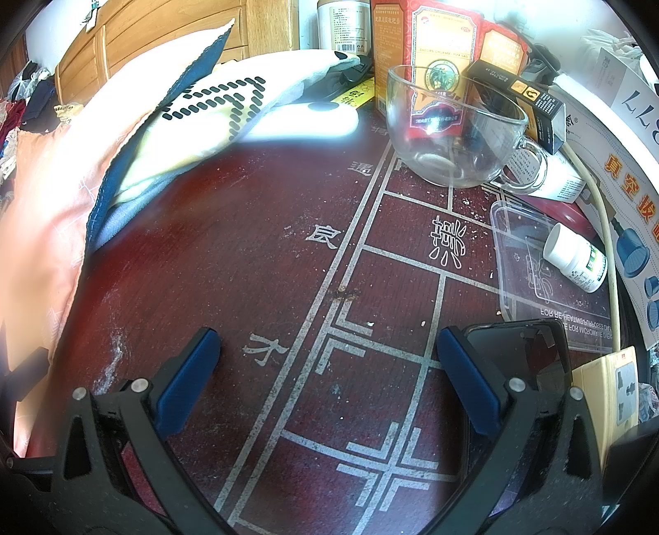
Locate a phone and estimate the distance from the camera (inches).
(522, 350), 3.9 inches
I'd like the distance from the camera to the surface at (251, 353).
4.4 inches
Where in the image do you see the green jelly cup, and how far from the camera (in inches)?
Green jelly cup not visible
